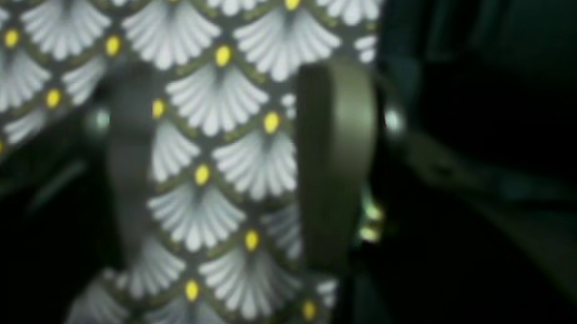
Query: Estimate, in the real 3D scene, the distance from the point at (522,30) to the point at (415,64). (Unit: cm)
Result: 3.1 centimeters
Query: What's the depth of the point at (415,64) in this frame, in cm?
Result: 15.6 centimeters
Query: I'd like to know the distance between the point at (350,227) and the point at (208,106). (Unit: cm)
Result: 8.3 centimeters
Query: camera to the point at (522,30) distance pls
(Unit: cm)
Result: 15.2 centimeters
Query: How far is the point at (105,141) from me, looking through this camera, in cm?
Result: 9.1 centimeters
